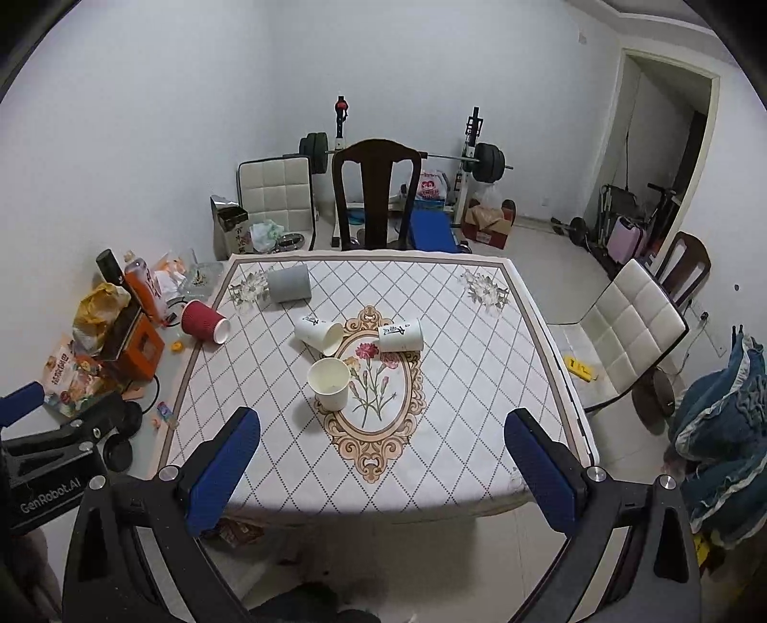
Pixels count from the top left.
Would pushing the red ribbed paper cup @ (203, 323) away from the white paper cup @ (329, 377) send it rightward in this image?
a: no
b: yes
Answer: a
With the photo rotated by one half turn, is the white paper cup @ (329, 377) to the left or right of the red ribbed paper cup @ (203, 323)?
a: right
b: left
Answer: b
